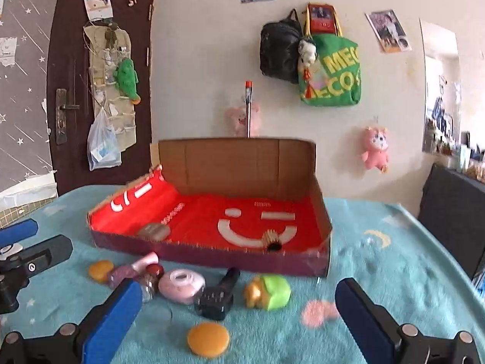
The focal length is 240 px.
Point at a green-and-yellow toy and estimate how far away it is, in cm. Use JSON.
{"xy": [267, 293], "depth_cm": 22.6}
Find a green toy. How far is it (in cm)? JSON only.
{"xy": [125, 76], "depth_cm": 99.2}
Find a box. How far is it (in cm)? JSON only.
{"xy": [227, 198], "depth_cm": 52.9}
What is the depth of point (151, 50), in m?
1.24
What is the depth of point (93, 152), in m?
0.95
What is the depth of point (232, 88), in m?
1.24
